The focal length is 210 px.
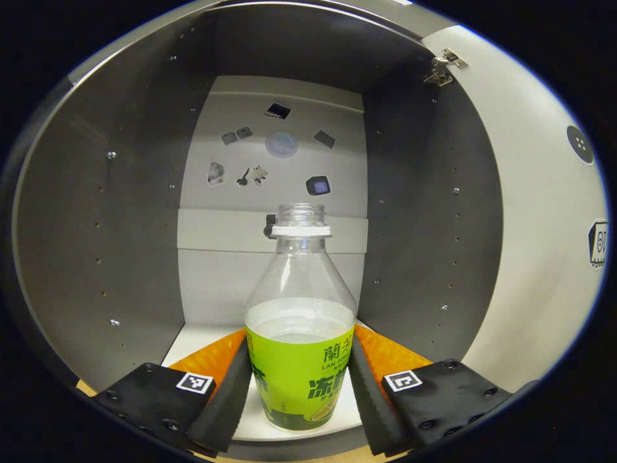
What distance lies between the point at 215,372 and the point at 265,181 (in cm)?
32.3

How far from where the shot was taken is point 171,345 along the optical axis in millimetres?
218

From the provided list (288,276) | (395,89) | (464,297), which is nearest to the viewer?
(288,276)

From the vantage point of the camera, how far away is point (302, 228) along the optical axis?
0.334ft

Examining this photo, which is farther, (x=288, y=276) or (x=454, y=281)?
(x=454, y=281)

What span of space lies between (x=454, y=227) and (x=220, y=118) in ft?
1.43

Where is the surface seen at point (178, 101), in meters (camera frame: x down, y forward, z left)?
(-0.216, 0.194, 0.184)

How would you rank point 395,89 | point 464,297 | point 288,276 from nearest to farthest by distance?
point 288,276
point 464,297
point 395,89

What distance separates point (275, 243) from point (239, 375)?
264 mm

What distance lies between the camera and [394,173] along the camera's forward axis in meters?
0.31

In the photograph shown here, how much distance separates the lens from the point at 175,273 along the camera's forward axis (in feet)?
0.94

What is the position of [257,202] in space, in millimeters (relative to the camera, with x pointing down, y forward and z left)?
(-56, 333, 85)

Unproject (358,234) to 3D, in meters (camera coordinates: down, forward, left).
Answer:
(0.006, 0.375, -0.094)

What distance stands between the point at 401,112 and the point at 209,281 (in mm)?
472

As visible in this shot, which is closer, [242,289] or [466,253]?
[466,253]

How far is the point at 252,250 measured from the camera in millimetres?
325

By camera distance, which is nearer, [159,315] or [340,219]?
[159,315]

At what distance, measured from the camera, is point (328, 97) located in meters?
0.38

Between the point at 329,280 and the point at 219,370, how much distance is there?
0.08 meters

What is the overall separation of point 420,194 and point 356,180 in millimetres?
152

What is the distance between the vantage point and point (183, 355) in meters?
0.20

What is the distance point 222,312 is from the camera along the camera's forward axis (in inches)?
12.40

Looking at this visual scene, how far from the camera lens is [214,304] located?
1.024 feet
